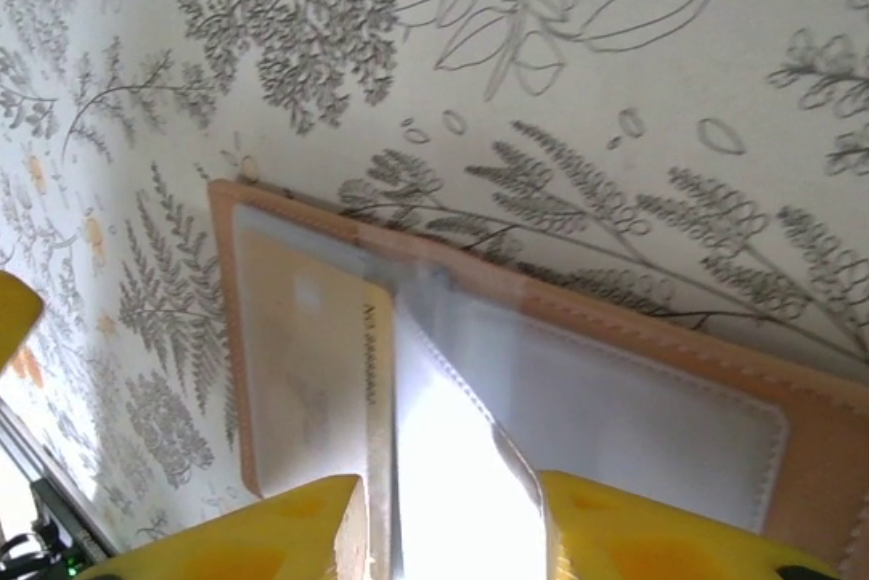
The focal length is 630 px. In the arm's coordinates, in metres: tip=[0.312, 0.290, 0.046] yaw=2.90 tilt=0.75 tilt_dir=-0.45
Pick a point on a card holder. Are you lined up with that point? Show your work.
Card holder: pixel (860, 441)
Going straight down, the gripper lands at: (548, 425)
Offset right in the image ≈ 0.046 m
Offset up in the image ≈ 0.014 m, ignoring height (the point only appears below the landing spot because of the viewpoint)
Image right, in the arm's axes = (cos(yaw), sin(yaw)) = (cos(2.90), sin(2.90)) = (-0.971, 0.239)
Image up, in the arm's axes = (-sin(yaw), cos(yaw)) = (-0.239, -0.971)
Move = offset right * image right + offset up * image up = 0.046 * (-0.971, 0.239) + 0.014 * (-0.239, -0.971) = (-0.048, -0.003) m
Target = tip + move = (0.312, 0.290) + (-0.048, -0.003) = (0.264, 0.287) m
Distance to move = sqrt((-0.048)^2 + (-0.003)^2) = 0.048 m
Lined up (within 0.02 m)? 0.048 >= 0.02, so no
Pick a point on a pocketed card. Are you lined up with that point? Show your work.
Pocketed card: pixel (297, 360)
Going straight down, the gripper lands at: (548, 425)
Offset right in the image ≈ -0.074 m
Offset up in the image ≈ -0.009 m, ignoring height (the point only appears above the landing spot because of the viewpoint)
Image right, in the arm's axes = (cos(yaw), sin(yaw)) = (cos(2.90), sin(2.90)) = (-0.971, 0.239)
Image up, in the arm's axes = (-sin(yaw), cos(yaw)) = (-0.239, -0.971)
Move = offset right * image right + offset up * image up = -0.074 * (-0.971, 0.239) + (-0.009) * (-0.239, -0.971) = (0.074, -0.009) m
Target = tip + move = (0.312, 0.290) + (0.074, -0.009) = (0.386, 0.281) m
Distance to move = sqrt(0.074^2 + (-0.009)^2) = 0.075 m
Lined up (within 0.02 m)? 0.075 >= 0.02, so no
